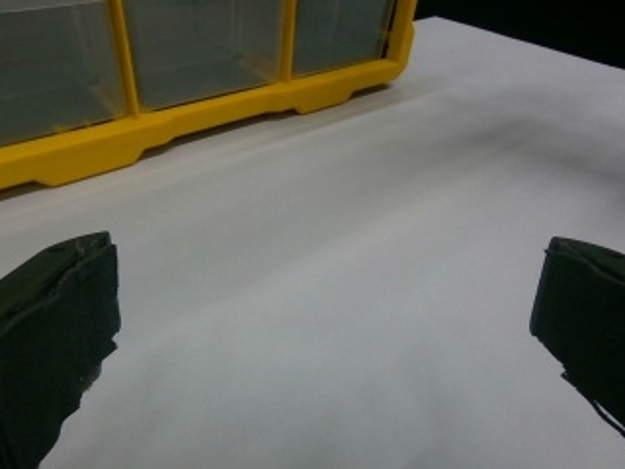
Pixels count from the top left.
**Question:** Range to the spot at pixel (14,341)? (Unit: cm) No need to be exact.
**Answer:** It's about 6 centimetres away.

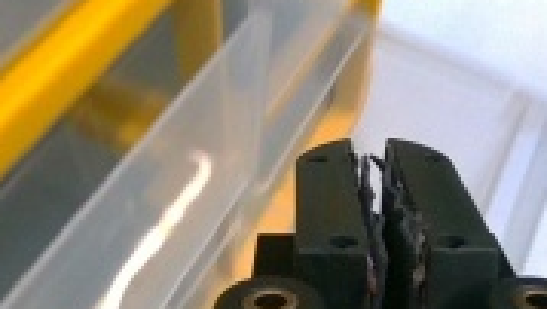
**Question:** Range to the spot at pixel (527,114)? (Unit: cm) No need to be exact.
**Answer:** It's about 15 centimetres away.

